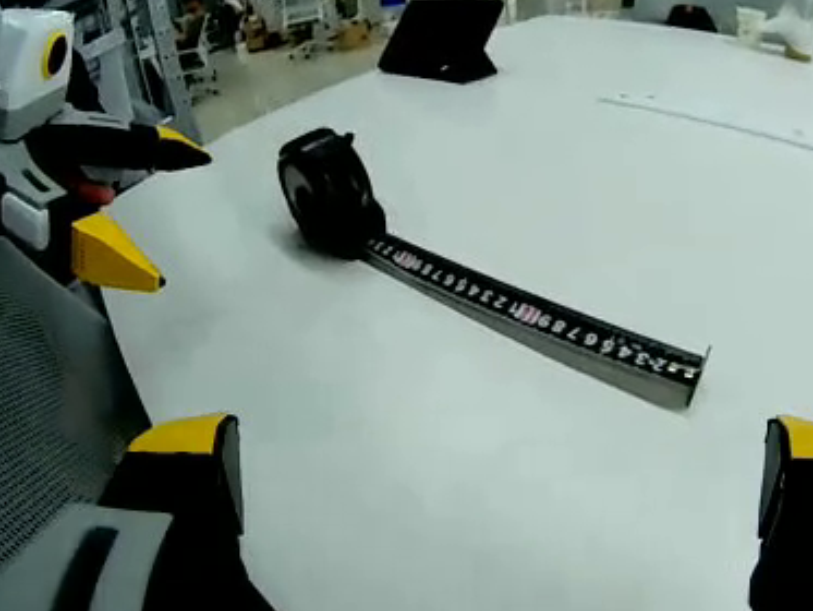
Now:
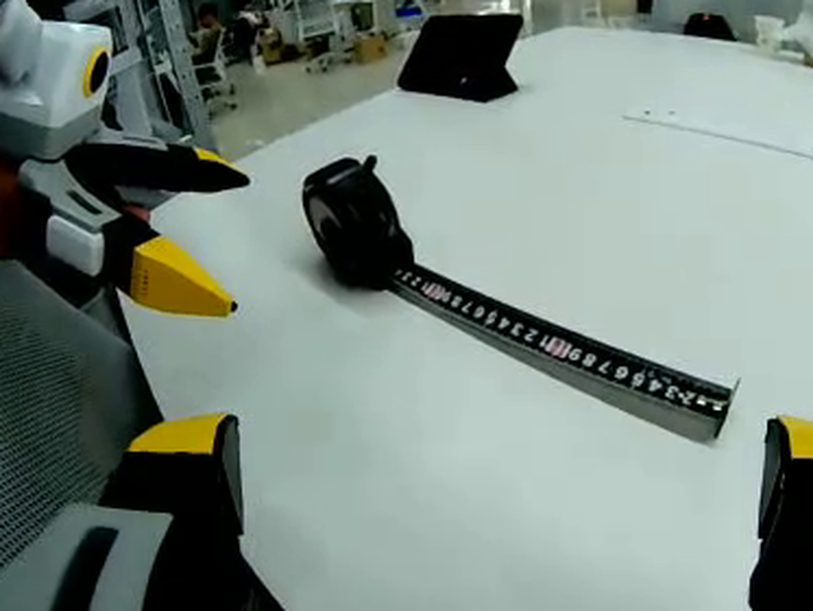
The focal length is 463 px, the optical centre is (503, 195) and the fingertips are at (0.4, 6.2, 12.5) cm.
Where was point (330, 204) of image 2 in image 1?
[304, 172]
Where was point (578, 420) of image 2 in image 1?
[550, 389]
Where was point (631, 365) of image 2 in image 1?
[600, 332]
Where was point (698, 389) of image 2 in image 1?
[669, 356]
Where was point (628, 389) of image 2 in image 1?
[598, 356]
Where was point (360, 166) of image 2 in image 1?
[336, 137]
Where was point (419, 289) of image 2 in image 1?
[391, 257]
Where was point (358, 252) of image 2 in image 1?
[330, 220]
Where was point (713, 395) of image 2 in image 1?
[684, 362]
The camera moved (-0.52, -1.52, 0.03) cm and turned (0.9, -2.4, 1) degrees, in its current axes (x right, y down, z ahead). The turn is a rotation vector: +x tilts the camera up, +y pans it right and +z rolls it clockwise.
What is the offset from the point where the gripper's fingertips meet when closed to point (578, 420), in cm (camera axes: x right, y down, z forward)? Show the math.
Same point in image 1: (550, 389)
Lens distortion: too large to triangulate
Depth ≈ 21.8 cm
Right of the camera ≈ 3.9 cm
Down from the camera ≈ 11.6 cm
From the fingertips = (right, down, depth) - fingertips = (3.9, 11.6, 21.8) - (0.4, 6.2, 12.5) = (3.5, 5.4, 9.3) cm
Between the fingers? no
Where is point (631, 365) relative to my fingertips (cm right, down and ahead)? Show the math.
Same point in image 1: (600, 332)
Lens distortion: too large to triangulate
Depth ≈ 23.2 cm
Right of the camera ≈ 6.9 cm
Down from the camera ≈ 9.2 cm
From the fingertips = (right, down, depth) - fingertips = (6.9, 9.2, 23.2) - (0.4, 6.2, 12.5) = (6.5, 3.0, 10.7) cm
Between the fingers? no
